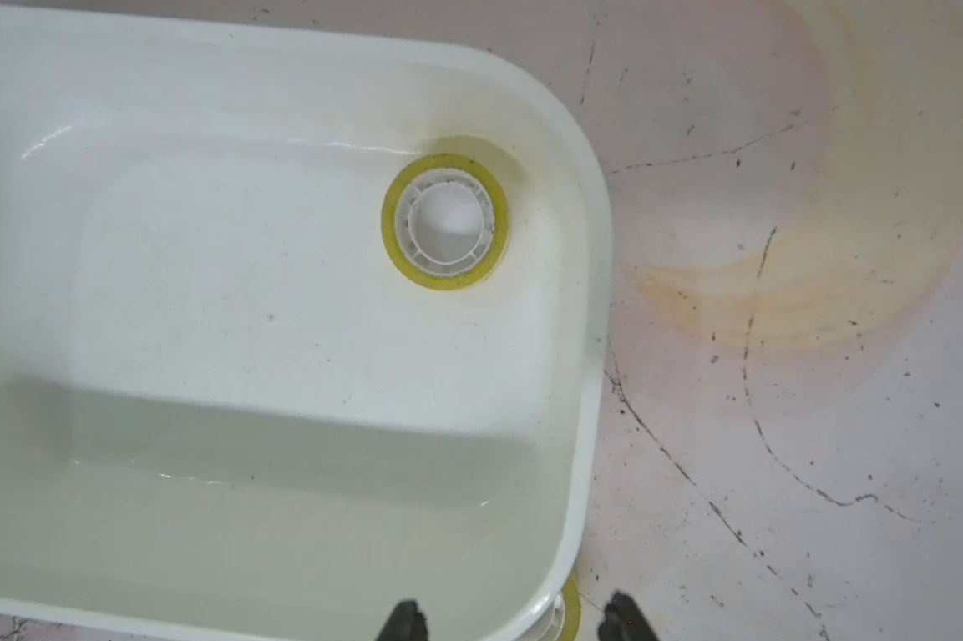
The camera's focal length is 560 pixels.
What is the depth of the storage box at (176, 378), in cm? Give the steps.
Actual size ≈ 16.6 cm
Endpoints: (153, 637), (208, 21)
Size in pixels = √((208 − 153)² + (637 − 21)²) = 618 px
Depth = focal length × actual size / size in pixels = 560 × 16.6 / 618 = 15.0 cm
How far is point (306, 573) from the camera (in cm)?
19.3
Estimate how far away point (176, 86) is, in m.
0.208
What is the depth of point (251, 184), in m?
0.221
